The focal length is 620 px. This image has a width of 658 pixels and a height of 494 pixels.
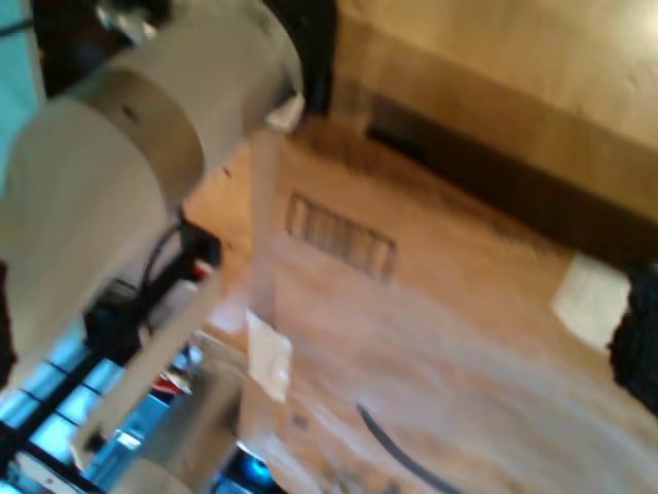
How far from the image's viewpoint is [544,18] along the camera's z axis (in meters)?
0.366

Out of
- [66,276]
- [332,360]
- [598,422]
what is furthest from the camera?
[332,360]

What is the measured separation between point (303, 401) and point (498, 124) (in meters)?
0.363

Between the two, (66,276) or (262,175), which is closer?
(66,276)

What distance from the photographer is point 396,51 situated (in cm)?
42.8

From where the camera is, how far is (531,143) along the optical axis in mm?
421

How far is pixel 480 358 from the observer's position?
0.439 meters

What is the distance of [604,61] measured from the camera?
1.198 feet

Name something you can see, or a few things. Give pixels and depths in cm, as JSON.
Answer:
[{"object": "brown paper mailer", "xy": [432, 340], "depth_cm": 45.1}, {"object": "white arm segment", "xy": [154, 135], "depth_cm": 38.9}]

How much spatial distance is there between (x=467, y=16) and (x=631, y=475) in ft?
1.097

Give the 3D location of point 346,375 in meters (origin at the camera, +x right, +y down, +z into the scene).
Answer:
(0.019, 0.113, 0.570)

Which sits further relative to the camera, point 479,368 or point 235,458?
point 235,458

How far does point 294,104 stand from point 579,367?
26.3 centimetres

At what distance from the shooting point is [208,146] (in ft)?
1.343

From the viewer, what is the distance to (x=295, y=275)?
489 mm

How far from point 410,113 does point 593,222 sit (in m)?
0.148

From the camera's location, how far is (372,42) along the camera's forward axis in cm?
43.3

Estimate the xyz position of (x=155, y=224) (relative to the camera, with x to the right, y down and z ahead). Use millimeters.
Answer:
(-101, -15, 373)
